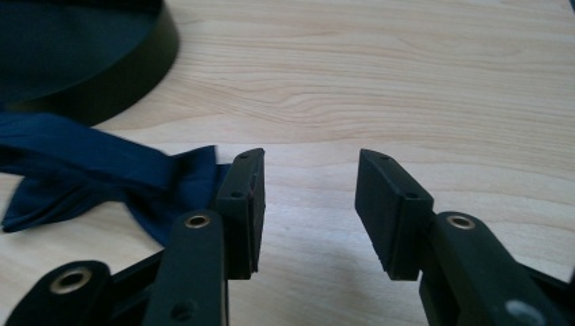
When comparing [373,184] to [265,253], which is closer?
[373,184]

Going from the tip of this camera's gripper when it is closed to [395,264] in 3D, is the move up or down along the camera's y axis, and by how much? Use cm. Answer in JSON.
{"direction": "down", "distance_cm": 2.0}

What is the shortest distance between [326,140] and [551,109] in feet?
0.42

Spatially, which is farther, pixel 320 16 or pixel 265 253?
pixel 320 16

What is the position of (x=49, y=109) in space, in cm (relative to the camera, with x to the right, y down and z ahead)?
(-13.3, -3.0, 16.4)

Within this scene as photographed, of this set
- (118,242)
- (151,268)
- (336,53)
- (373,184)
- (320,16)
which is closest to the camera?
(151,268)

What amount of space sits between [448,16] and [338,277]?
21.0 centimetres

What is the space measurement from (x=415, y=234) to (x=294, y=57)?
6.39 inches

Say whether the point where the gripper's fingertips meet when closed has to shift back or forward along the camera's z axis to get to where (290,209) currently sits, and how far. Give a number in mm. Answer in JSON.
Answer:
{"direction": "forward", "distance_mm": 30}

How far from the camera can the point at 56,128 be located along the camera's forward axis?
0.380ft

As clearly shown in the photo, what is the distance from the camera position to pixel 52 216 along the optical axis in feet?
0.47

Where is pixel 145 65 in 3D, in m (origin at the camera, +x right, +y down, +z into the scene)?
(-0.089, -0.061, 0.186)

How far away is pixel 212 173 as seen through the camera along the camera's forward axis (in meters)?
0.14

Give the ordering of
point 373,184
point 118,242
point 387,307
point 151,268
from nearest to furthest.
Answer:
point 151,268, point 373,184, point 387,307, point 118,242

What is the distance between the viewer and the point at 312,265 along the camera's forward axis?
5.00 inches

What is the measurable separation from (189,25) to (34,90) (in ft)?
0.40

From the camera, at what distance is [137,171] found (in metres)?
0.12

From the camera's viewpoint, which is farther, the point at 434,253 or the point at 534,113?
the point at 534,113

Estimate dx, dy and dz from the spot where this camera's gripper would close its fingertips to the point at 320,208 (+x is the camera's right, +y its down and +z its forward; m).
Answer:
(0.007, 0.015, 0.029)

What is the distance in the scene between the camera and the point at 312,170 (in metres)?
0.15

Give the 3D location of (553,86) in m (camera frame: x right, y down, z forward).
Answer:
(0.158, -0.045, 0.173)

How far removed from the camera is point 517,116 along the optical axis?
163mm

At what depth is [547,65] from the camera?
0.18 m

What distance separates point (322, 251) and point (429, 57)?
0.493ft

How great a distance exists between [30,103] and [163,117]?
0.07 metres

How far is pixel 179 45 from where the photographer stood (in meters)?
0.22

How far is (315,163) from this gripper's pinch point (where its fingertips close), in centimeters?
4.4
